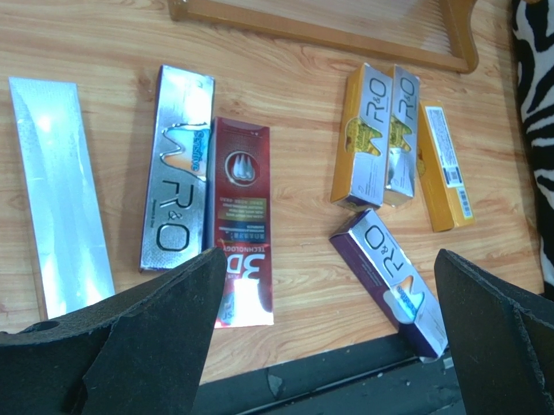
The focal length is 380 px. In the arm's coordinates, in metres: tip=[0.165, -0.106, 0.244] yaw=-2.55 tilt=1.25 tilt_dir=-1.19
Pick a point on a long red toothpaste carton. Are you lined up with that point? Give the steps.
Long red toothpaste carton: pixel (238, 209)
Where the gripper would land if it went straight down: (195, 298)
Offset right in the image ≈ 0.021 m
Offset up in the image ≈ 0.080 m
Image right, in the arm's axes = (cos(yaw), sin(yaw)) = (cos(-2.55), sin(-2.55)) = (-0.830, -0.558)
Image up, in the arm's axes = (-sin(yaw), cos(yaw)) = (0.558, -0.830)
Move = offset right × image right + offset up × image up = 0.021 × (-0.830, -0.558) + 0.080 × (0.558, -0.830) = (0.027, -0.078) m
Target = tip + move = (0.165, -0.106) + (0.027, -0.078) = (0.192, -0.184) m
Distance to move = √(0.027² + (-0.078)²) = 0.083 m
Lined up (within 0.02 m)? 0.083 ≥ 0.02, so no
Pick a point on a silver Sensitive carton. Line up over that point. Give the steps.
Silver Sensitive carton: pixel (173, 229)
Where the gripper would land if it went straight down: (195, 298)
Offset right in the image ≈ -0.032 m
Offset up in the image ≈ 0.051 m
Image right, in the arm's axes = (cos(yaw), sin(yaw)) = (cos(-2.55), sin(-2.55)) = (-0.830, -0.558)
Image up, in the arm's axes = (-sin(yaw), cos(yaw)) = (0.558, -0.830)
Move = offset right × image right + offset up × image up = -0.032 × (-0.830, -0.558) + 0.051 × (0.558, -0.830) = (0.055, -0.024) m
Target = tip + move = (0.165, -0.106) + (0.055, -0.024) = (0.220, -0.130) m
Distance to move = √(0.055² + (-0.024)²) = 0.060 m
Lined up to begin with (within 0.02 m)? 0.060 ≥ 0.02, so no
